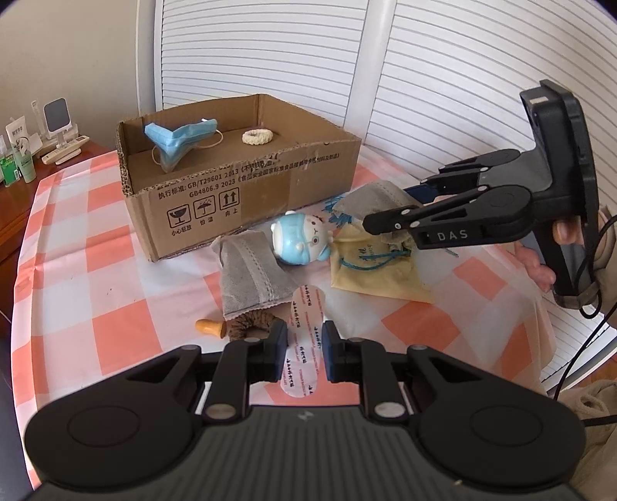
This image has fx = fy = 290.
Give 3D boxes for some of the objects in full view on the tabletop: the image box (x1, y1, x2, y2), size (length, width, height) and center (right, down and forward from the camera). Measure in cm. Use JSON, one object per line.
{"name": "blue and white toy", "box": [271, 211, 332, 265], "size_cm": [5.1, 3.1, 4.1], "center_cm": [-0.6, -0.4, 25.1]}

